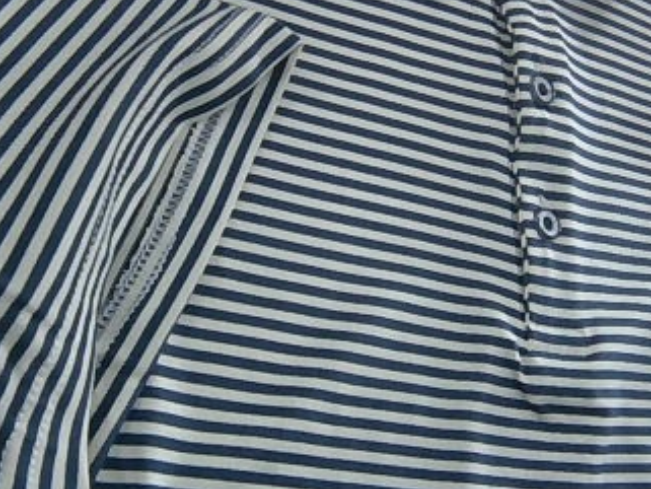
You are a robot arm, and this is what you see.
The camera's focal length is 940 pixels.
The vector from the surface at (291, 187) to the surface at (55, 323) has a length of 3.5 inches.
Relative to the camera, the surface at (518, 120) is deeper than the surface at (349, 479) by 2.4 inches.
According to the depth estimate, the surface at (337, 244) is 11.5 inches from the camera.
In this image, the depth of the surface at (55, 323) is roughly 9.2 inches.
